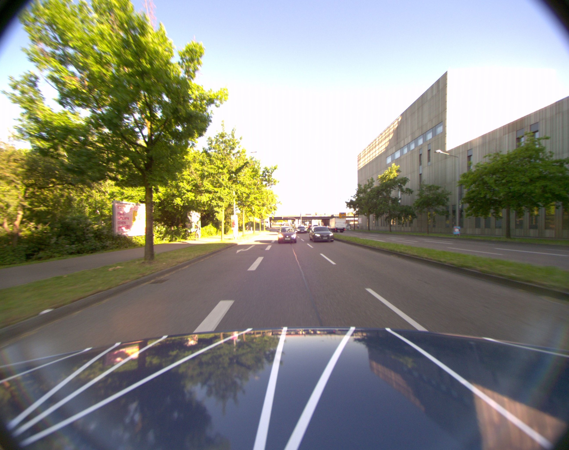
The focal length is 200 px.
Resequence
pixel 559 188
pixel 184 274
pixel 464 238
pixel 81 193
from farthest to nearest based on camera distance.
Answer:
pixel 464 238, pixel 559 188, pixel 81 193, pixel 184 274

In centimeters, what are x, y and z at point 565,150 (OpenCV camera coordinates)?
(2707, -742, 1930)

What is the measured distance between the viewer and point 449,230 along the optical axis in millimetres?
33076

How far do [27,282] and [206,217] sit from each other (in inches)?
1369

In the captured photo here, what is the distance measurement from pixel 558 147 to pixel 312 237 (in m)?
26.1

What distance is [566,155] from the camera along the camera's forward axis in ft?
63.3

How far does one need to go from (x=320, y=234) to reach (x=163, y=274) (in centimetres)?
1365

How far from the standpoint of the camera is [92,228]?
13.8m

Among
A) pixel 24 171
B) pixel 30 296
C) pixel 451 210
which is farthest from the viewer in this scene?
pixel 451 210

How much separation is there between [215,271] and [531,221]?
33.1m

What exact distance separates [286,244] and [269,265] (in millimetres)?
8491

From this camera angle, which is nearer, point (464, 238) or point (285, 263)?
point (285, 263)

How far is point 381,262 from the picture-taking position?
8458 mm

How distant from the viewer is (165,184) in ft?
27.8

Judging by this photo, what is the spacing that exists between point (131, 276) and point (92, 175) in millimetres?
3466

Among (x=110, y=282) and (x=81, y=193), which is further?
(x=81, y=193)

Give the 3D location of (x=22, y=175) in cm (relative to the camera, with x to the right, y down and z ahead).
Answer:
(-1197, -234, 911)

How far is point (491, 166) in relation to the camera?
17324mm

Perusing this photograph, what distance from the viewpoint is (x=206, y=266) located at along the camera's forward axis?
344 inches

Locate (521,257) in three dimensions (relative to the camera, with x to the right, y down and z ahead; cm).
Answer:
(1102, 139, 932)

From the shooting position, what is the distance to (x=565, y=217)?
1941 cm

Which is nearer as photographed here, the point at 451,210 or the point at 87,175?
the point at 87,175

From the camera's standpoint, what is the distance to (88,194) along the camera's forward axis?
10790 mm
